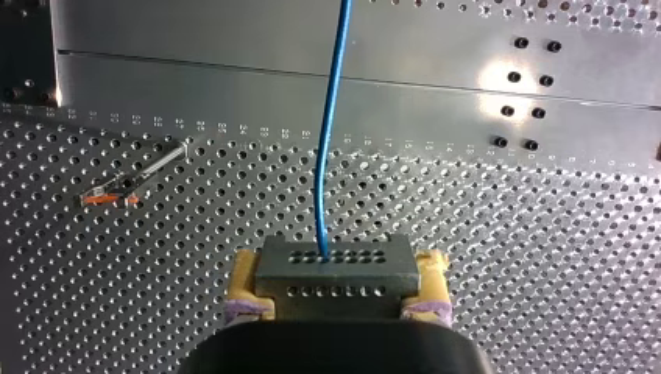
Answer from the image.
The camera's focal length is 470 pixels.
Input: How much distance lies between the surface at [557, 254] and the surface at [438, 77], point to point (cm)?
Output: 22.6 cm
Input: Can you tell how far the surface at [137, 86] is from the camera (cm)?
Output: 43.4 cm
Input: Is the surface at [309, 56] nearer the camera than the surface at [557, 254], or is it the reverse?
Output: the surface at [309, 56]
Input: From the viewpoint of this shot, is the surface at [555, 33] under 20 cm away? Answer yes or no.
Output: no
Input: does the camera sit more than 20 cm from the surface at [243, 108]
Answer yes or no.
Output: yes
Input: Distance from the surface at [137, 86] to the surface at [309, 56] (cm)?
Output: 16.0 cm
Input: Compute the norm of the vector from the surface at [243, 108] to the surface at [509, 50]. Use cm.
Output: 24.9 cm
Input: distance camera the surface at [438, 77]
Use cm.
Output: 43.4 cm
